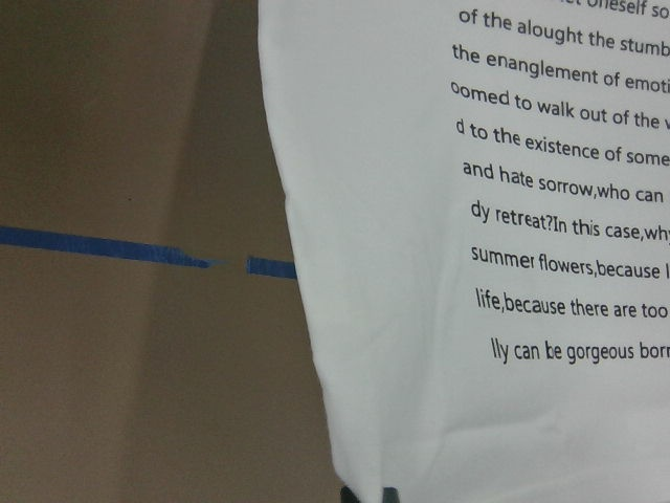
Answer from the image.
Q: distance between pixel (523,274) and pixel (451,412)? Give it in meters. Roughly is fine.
Roughly 0.08 meters.

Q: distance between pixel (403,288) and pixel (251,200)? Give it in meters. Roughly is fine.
Roughly 0.12 meters.

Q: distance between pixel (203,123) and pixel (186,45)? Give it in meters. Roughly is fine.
Roughly 0.04 meters.

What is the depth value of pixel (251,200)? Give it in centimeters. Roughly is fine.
The depth is 29 centimeters.

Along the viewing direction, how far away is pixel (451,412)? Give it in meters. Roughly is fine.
0.22 meters from the camera.

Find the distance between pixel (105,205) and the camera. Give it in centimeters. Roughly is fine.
It's about 28 centimeters away.

